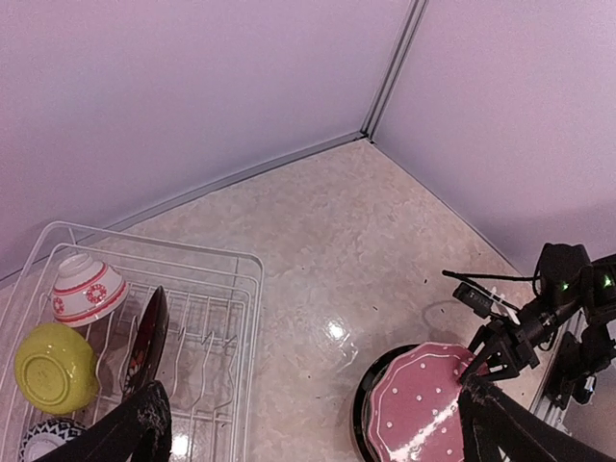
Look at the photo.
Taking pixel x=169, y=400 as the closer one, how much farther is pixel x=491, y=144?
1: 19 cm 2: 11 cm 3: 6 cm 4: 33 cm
4
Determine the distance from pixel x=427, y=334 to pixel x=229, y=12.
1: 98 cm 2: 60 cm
2
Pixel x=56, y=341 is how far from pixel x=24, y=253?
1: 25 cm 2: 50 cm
1
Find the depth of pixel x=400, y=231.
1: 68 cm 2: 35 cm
1
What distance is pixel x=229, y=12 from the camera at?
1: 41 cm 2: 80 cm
1
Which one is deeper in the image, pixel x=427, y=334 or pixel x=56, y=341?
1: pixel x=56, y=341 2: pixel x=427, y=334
2
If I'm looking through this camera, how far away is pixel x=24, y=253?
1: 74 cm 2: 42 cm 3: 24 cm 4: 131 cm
2
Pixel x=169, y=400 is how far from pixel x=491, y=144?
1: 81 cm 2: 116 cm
1
